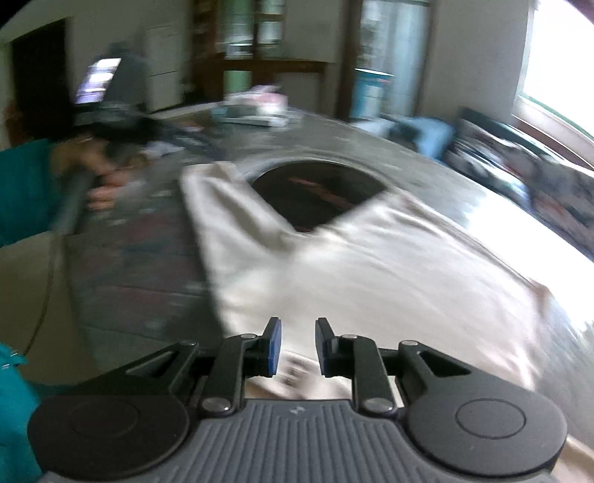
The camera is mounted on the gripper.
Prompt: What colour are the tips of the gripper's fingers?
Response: Blue on their inner sides

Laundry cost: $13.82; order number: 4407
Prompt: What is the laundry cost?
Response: The laundry cost is $13.82.

Prompt: I want to know how far the cream garment located at (371, 268) is from the camera. A rough figure will do.
Response: approximately 27 cm

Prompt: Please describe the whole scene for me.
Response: A black gripper with two fingers is held over a grey surface where a cream, long-sleeved garment is laid out. On the left, a person in teal clothing is holding another device with a lit screen. Behind the surface is a room with a bright window, patterned cushions or fabric on the right, and wooden-framed openings.

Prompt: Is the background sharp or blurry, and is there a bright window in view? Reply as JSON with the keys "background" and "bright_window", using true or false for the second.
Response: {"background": "blurry", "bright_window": true}

